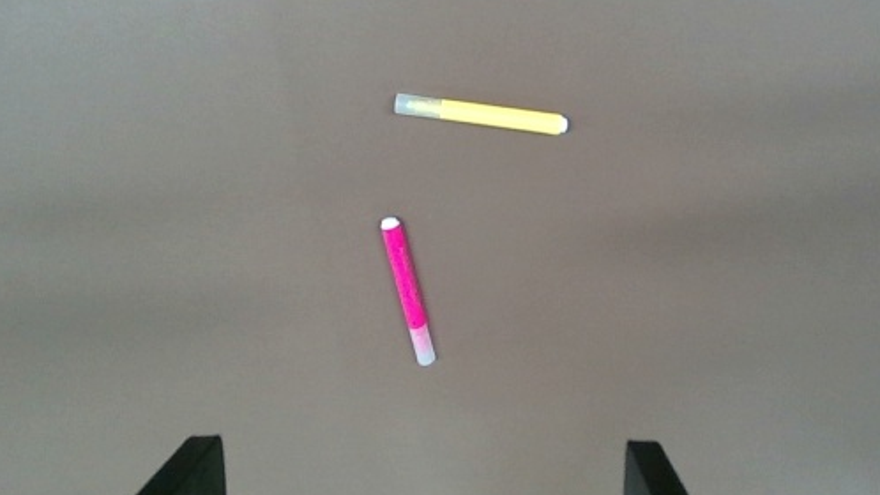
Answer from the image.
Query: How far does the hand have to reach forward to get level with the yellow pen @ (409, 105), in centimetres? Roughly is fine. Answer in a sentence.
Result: Counting only the direction the gripper points, the yellow pen @ (409, 105) is ahead of the jaw tips by 38 centimetres.
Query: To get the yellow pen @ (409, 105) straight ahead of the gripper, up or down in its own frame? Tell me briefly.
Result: Move up.
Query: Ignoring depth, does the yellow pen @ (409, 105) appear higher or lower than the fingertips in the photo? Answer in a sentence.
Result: The yellow pen @ (409, 105) is higher in the photo.
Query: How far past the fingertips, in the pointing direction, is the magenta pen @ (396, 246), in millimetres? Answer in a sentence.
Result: Along where the gripper points, the separation between its tips and the magenta pen @ (396, 246) is 400 millimetres.
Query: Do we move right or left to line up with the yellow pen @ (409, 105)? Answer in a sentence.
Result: To center on the yellow pen @ (409, 105), the arm must translate left.
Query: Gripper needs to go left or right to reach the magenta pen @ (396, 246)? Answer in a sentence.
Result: Compared with the jaws, the magenta pen @ (396, 246) is off to the left.
